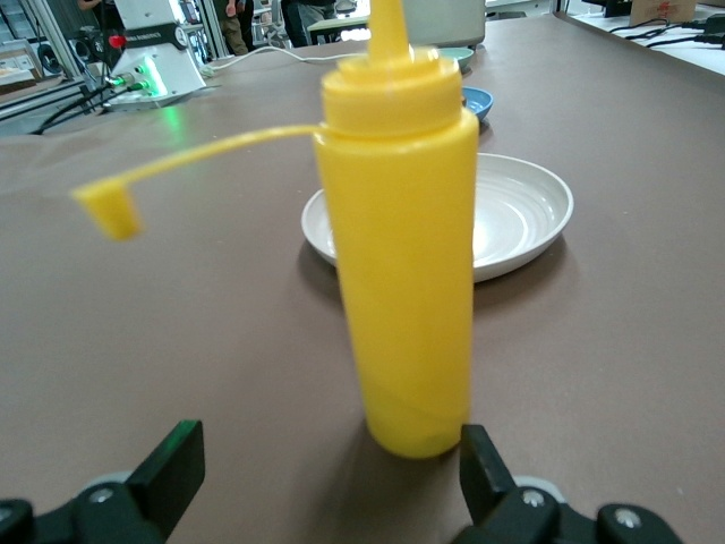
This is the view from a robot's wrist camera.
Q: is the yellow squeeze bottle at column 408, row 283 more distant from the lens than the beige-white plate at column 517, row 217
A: No
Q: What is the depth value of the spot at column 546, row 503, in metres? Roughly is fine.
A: 0.10
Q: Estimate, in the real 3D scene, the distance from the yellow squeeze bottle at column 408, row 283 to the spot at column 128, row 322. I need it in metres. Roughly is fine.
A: 0.24
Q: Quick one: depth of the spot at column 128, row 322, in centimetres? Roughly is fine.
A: 30
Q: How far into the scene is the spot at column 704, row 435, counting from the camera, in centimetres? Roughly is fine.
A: 18
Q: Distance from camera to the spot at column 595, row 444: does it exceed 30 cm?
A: No
